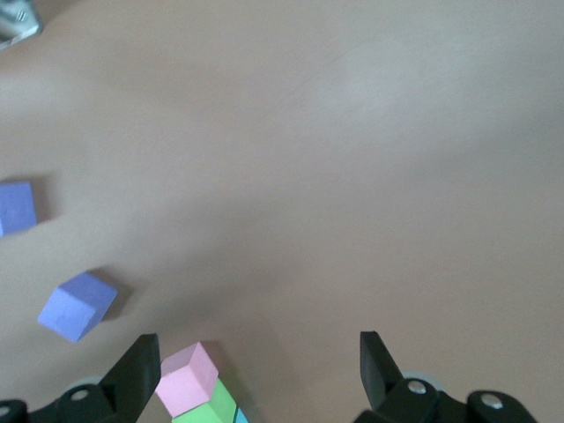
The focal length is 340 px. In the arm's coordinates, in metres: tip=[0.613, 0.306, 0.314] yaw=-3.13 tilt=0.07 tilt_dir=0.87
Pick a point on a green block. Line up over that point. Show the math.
Green block: at (218, 410)
Spot straight below the gripper: (284, 218)
Error right in the image ≈ -0.092 m
Error up in the image ≈ -0.261 m
Image right, in the arm's axes = (cos(yaw), sin(yaw)) = (cos(-3.13), sin(-3.13)) = (-1.000, -0.012)
Image up, in the arm's axes = (-sin(yaw), cos(yaw)) = (0.012, -1.000)
Move = error right × image right + error up × image up = -0.092 × (-1.000, -0.012) + (-0.261) × (0.012, -1.000) = (0.089, 0.262) m
Target = tip + move = (0.613, 0.306) + (0.089, 0.262) = (0.702, 0.568) m
Length of the move = √(0.089² + 0.262²) = 0.277 m
Lined up to begin with (within 0.02 m)? 0.277 ≥ 0.02, so no
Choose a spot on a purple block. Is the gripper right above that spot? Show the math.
Purple block: at (77, 306)
Spot straight below the gripper: (284, 218)
Error right in the image ≈ -0.264 m
Error up in the image ≈ -0.102 m
Image right, in the arm's axes = (cos(yaw), sin(yaw)) = (cos(-3.13), sin(-3.13)) = (-1.000, -0.012)
Image up, in the arm's axes = (-sin(yaw), cos(yaw)) = (0.012, -1.000)
Move = error right × image right + error up × image up = -0.264 × (-1.000, -0.012) + (-0.102) × (0.012, -1.000) = (0.263, 0.105) m
Target = tip + move = (0.613, 0.306) + (0.263, 0.105) = (0.876, 0.411) m
Length of the move = √(0.263² + 0.105²) = 0.283 m
Lined up (within 0.02 m)? 0.283 ≥ 0.02, so no
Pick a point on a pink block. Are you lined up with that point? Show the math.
Pink block: at (189, 372)
Spot straight below the gripper: (284, 218)
Error right in the image ≈ -0.125 m
Error up in the image ≈ -0.196 m
Image right, in the arm's axes = (cos(yaw), sin(yaw)) = (cos(-3.13), sin(-3.13)) = (-1.000, -0.012)
Image up, in the arm's axes = (-sin(yaw), cos(yaw)) = (0.012, -1.000)
Move = error right × image right + error up × image up = -0.125 × (-1.000, -0.012) + (-0.196) × (0.012, -1.000) = (0.123, 0.198) m
Target = tip + move = (0.613, 0.306) + (0.123, 0.198) = (0.736, 0.504) m
Length of the move = √(0.123² + 0.198²) = 0.233 m
Lined up (within 0.02 m)? 0.233 ≥ 0.02, so no
